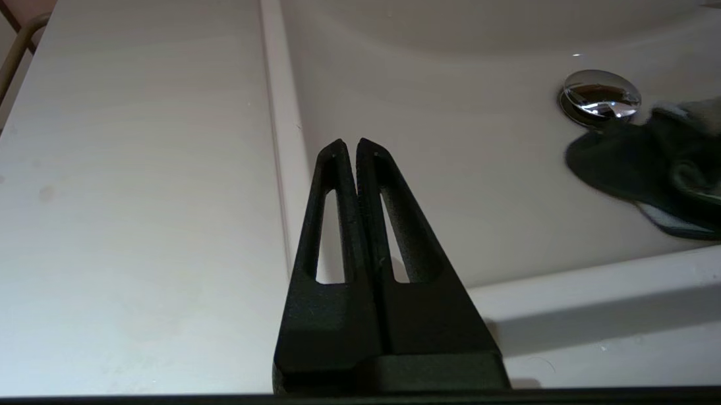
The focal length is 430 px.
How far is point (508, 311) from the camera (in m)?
0.18
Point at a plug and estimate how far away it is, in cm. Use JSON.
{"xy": [601, 95], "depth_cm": 40.6}
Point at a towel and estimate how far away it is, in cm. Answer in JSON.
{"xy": [657, 168], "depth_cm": 34.0}
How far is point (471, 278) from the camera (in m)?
0.31
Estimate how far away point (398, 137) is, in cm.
37.6
